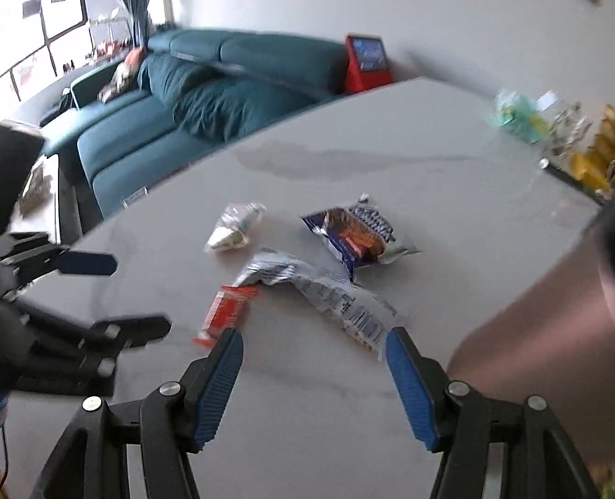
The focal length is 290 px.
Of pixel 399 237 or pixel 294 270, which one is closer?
pixel 294 270

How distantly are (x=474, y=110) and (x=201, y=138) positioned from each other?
0.976 metres

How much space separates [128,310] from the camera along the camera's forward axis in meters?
0.226

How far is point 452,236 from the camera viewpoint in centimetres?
28.6

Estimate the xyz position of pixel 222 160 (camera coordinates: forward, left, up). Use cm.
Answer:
(35.9, 11.4, 12.0)

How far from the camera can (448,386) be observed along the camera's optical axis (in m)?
0.072

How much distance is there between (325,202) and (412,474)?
0.903 ft

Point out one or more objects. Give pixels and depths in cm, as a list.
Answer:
- pink-and-white packet (235, 229): 26.0 cm
- red bar (226, 314): 21.3 cm
- blue-and-brown packet (358, 236): 24.3 cm
- white-and-blue bag (337, 300): 21.2 cm

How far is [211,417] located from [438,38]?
1017mm

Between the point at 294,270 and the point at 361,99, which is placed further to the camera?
the point at 361,99

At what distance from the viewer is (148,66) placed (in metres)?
1.391

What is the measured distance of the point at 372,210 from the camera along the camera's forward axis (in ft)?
0.860

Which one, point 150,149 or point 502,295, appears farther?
point 150,149

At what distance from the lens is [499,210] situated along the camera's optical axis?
0.317 meters

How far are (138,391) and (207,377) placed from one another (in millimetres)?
164

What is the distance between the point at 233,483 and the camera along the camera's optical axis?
14.6 cm

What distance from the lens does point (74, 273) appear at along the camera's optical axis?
0.525 ft

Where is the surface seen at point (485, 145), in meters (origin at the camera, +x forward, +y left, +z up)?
(0.420, -0.321, 0.193)
